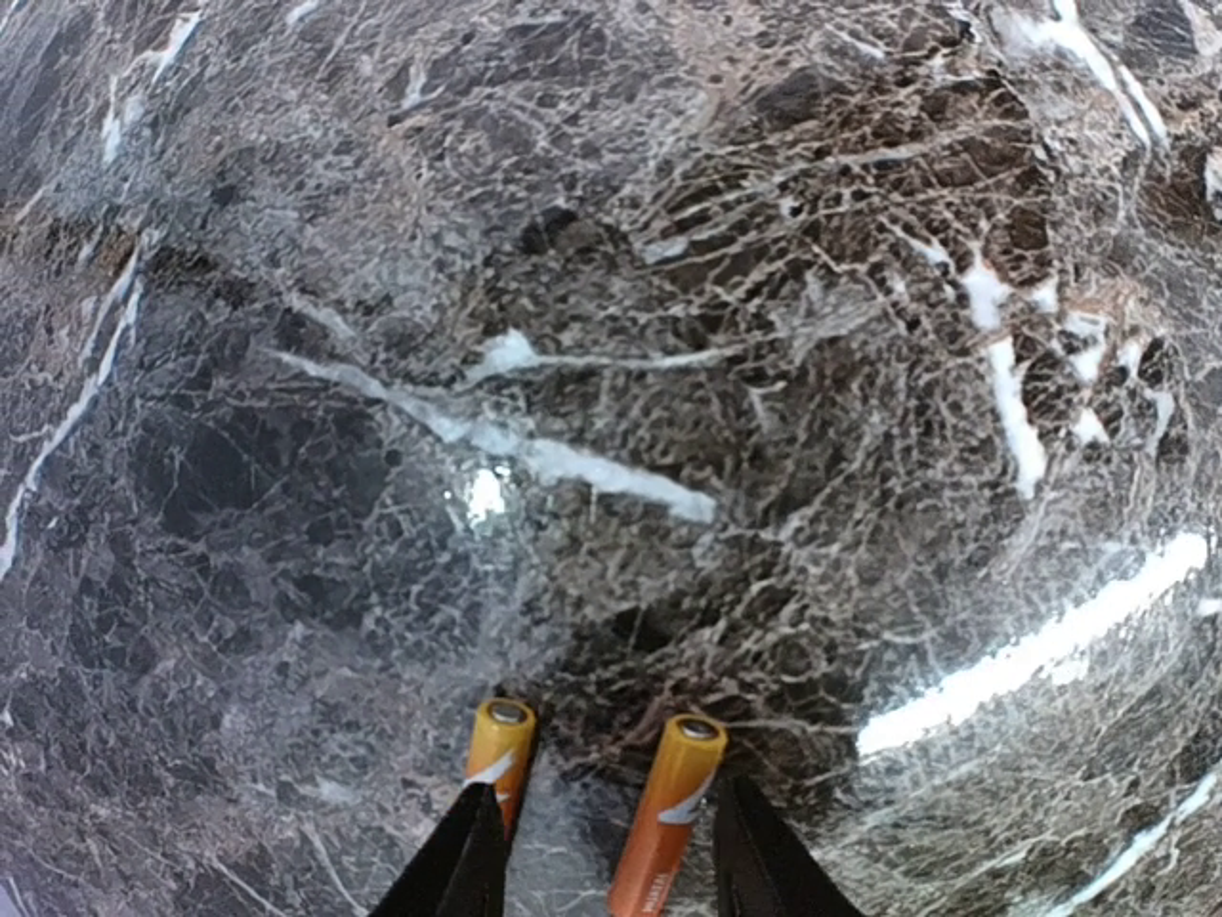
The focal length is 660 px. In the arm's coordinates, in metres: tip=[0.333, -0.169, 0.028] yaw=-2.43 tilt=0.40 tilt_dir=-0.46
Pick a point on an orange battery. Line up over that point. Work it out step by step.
Orange battery: at (694, 740)
Where the gripper would land: (624, 761)
Gap right in the picture ≈ 0.012 m
Gap up in the picture ≈ 0.009 m
Picture right, in the arm's axes = (cos(yaw), sin(yaw)) = (cos(-2.43), sin(-2.43)) = (-0.757, -0.653)
Picture up, in the arm's axes = (-sin(yaw), cos(yaw)) = (0.653, -0.757)
Move = gap right × picture right + gap up × picture up = 0.012 × (-0.757, -0.653) + 0.009 × (0.653, -0.757) = (-0.003, -0.015) m
Goal = tip + move = (0.333, -0.169) + (-0.003, -0.015) = (0.330, -0.184) m
Distance to move = √((-0.003)² + (-0.015)²) = 0.015 m
Lined up already (within 0.02 m)? 0.015 < 0.02, so yes
